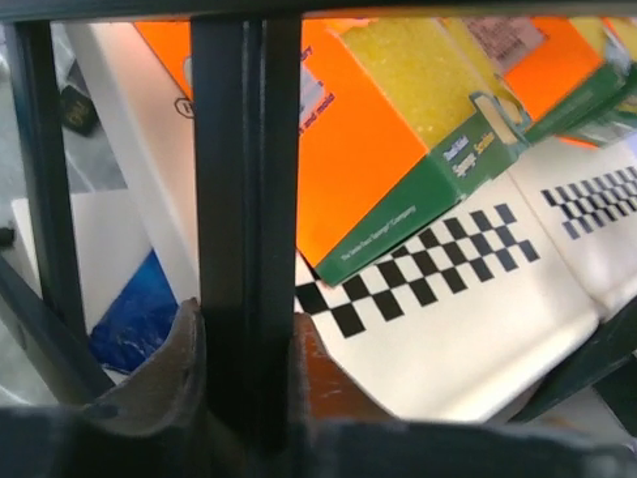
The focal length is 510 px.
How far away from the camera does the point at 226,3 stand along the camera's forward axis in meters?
0.084

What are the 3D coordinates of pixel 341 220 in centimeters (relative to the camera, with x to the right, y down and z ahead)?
(0.8, -0.7, 19.1)

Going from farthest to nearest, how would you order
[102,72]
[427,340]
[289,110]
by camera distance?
[427,340], [102,72], [289,110]

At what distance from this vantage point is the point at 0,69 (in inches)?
16.03

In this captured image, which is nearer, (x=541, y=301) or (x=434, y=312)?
(x=434, y=312)

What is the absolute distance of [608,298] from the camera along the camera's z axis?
12.07 inches

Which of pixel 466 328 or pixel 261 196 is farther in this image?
pixel 466 328

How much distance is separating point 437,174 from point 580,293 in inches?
6.98

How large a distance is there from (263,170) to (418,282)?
14.8 cm

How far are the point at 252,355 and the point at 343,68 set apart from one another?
110 mm

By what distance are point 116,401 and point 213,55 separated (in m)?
0.066

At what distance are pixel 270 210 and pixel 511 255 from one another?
208 millimetres

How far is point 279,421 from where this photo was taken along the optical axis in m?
0.123

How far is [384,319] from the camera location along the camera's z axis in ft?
0.704

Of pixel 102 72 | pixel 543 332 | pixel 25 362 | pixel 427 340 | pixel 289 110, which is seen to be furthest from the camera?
pixel 25 362

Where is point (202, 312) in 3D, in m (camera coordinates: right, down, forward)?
(-0.028, 0.018, 0.123)

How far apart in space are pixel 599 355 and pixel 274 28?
0.274 meters

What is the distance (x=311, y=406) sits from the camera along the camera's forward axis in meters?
0.080

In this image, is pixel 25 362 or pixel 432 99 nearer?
pixel 432 99

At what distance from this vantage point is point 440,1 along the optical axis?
6.6 cm

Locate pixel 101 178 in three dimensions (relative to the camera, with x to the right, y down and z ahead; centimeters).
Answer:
(-16.7, -4.7, 38.4)

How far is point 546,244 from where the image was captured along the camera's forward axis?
301mm

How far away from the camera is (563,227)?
1.042 ft
